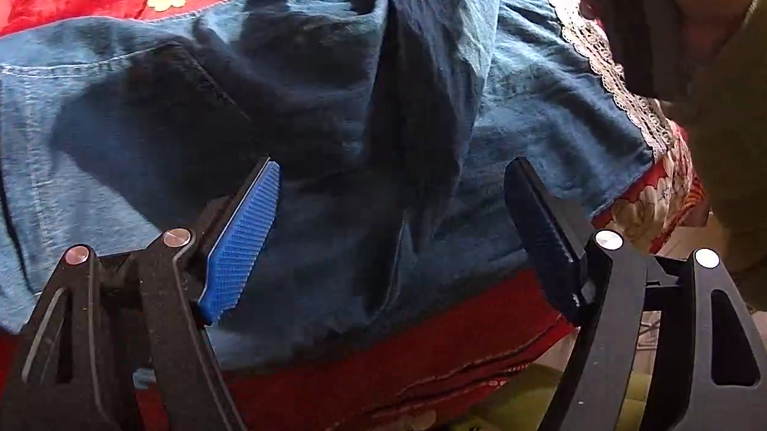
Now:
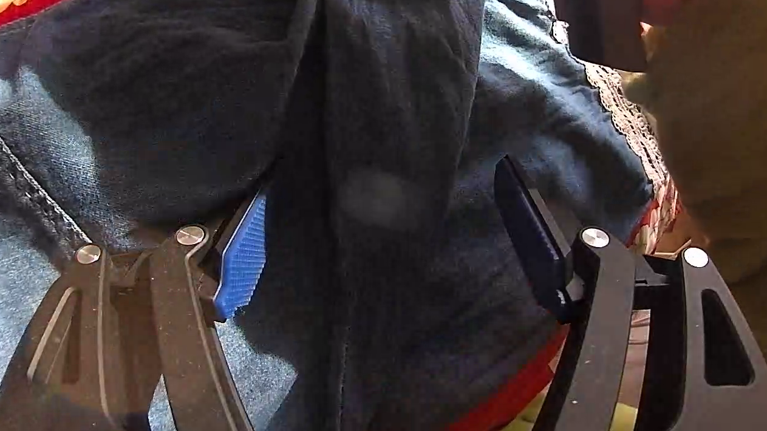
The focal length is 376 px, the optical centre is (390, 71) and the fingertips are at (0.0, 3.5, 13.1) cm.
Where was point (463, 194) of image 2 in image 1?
[482, 128]
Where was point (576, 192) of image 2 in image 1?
[574, 141]
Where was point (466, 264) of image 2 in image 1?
[486, 173]
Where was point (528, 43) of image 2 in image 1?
[538, 40]
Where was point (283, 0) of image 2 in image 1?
[365, 10]
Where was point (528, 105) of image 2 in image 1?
[533, 76]
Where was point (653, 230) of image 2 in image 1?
[663, 196]
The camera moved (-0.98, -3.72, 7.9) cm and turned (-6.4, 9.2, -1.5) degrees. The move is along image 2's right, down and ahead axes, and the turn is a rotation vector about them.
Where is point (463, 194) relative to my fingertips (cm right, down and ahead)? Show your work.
In image 1: (482, 128)
Lens distortion: small
Without the rotation = (482, 128) rotated by (6.4, -9.2, 1.5) degrees = (418, 86)
Disparity in y = 86 - 194 = -108 px
Pixels from centre = 86 - 71 = 15 px
Depth = (focal length * move down - pixels from centre * move ahead) / disparity = (376 * (-3.72) - 15 * 7.9) / (-108) = (-1398.72 - 118.5) / (-108) = -1517.22 / (-108) = 14.0 cm
Right of the camera: about 2.9 cm
Down from the camera: about 4.9 cm
Offset = (right, down, depth) - fingertips = (2.9, 4.9, 14.0) - (0.0, 3.5, 13.1) = (2.9, 1.4, 0.9) cm
Between the fingers? maybe
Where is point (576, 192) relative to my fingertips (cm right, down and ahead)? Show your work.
In image 1: (574, 141)
Lens distortion: too large to triangulate
Depth by eye: about 16.3 cm
Right of the camera: about 9.2 cm
Down from the camera: about 6.0 cm
Offset = (right, down, depth) - fingertips = (9.2, 6.0, 16.3) - (0.0, 3.5, 13.1) = (9.2, 2.5, 3.2) cm
Between the fingers? no
